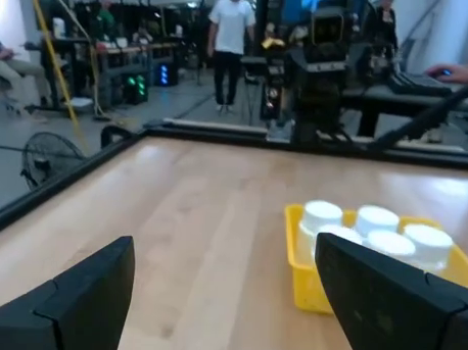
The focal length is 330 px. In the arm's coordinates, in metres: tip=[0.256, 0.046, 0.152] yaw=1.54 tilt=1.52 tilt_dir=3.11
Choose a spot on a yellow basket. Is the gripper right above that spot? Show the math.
Yellow basket: at (461, 271)
Spot straight below the gripper: below the picture
Error right in the picture ≈ 0.217 m
Error up in the picture ≈ 0.134 m
Picture right, in the arm's axes = (cos(yaw), sin(yaw)) = (cos(1.54), sin(1.54)) = (0.031, 1.000)
Picture up, in the arm's axes = (-sin(yaw), cos(yaw)) = (-1.000, 0.031)
Move = error right × picture right + error up × picture up = 0.217 × (0.031, 1.000) + 0.134 × (-1.000, 0.031) = (-0.127, 0.221) m
Goal = tip + move = (0.256, 0.046) + (-0.127, 0.221) = (0.129, 0.267) m
Distance to move = √((-0.127)² + 0.221²) = 0.255 m
Lined up (within 0.02 m)? 0.255 ≥ 0.02, so no
